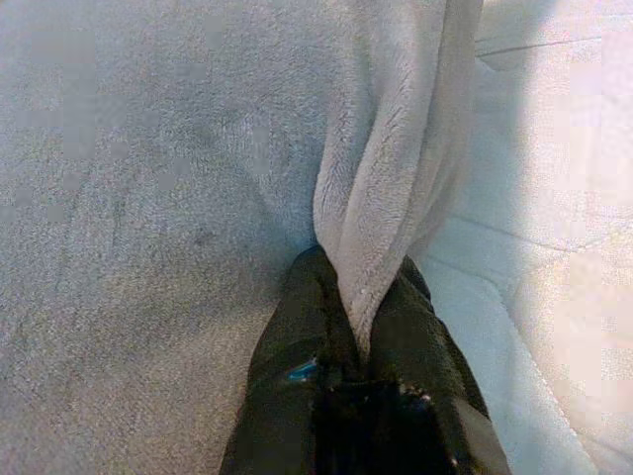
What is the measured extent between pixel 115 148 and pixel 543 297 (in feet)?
0.523

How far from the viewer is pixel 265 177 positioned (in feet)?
0.307

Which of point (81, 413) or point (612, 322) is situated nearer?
point (81, 413)

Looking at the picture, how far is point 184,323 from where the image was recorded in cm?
8.4

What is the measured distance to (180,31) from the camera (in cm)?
9.4

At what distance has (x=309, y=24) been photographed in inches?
3.51

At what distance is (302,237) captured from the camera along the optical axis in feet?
0.307

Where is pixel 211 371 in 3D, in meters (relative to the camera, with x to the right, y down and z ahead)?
(-0.021, 0.027, 0.080)

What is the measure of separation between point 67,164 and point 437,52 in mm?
89

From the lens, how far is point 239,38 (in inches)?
3.63

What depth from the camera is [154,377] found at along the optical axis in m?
0.078

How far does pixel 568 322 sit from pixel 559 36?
0.527 feet

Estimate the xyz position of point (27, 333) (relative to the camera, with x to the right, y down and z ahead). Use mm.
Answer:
(-58, 20, 79)

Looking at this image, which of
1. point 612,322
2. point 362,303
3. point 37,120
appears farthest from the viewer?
point 612,322

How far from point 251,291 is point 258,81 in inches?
1.90

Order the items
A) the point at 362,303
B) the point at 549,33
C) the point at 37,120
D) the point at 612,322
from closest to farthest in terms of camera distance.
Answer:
the point at 362,303 < the point at 37,120 < the point at 612,322 < the point at 549,33

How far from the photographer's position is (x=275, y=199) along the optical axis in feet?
0.306

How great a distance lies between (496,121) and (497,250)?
76mm

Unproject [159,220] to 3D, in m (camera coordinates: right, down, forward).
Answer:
(-0.035, -0.003, 0.088)

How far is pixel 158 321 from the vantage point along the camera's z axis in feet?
0.271

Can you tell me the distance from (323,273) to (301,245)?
0.052 ft

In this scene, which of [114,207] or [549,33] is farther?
[549,33]

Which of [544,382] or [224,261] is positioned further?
[544,382]
